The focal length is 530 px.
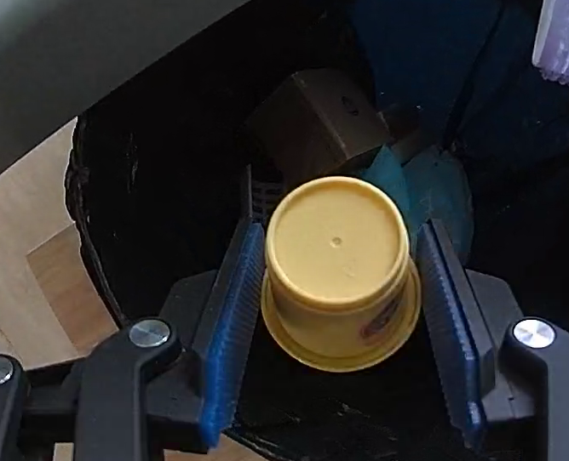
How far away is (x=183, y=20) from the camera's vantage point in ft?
0.303

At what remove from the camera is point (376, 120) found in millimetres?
278

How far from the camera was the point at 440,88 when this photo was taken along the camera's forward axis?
275 millimetres

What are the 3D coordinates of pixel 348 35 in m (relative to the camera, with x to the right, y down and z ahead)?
(0.033, -0.102, 0.261)

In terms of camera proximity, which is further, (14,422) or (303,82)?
(303,82)

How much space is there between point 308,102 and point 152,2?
0.593ft

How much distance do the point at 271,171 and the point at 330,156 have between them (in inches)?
1.48

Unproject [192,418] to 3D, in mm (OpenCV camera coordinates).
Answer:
(-13, 27, 70)

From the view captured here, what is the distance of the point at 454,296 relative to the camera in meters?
0.089

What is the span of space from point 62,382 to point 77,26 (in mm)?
57

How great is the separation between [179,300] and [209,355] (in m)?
0.018

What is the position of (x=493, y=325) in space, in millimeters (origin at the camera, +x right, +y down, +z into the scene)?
(33, 17, 80)

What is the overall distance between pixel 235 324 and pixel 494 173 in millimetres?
238

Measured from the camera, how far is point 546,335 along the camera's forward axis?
74 mm

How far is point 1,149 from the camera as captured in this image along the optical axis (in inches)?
3.57

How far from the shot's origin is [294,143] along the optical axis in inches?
10.49

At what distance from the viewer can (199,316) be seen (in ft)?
0.293

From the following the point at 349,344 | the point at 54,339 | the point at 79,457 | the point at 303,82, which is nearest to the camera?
the point at 79,457

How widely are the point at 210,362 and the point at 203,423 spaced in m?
0.011

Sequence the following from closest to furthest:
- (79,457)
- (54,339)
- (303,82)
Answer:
(79,457), (303,82), (54,339)

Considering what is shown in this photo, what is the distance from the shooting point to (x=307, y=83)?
0.258 metres

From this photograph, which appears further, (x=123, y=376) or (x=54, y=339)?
(x=54, y=339)

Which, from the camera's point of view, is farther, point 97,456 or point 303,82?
point 303,82
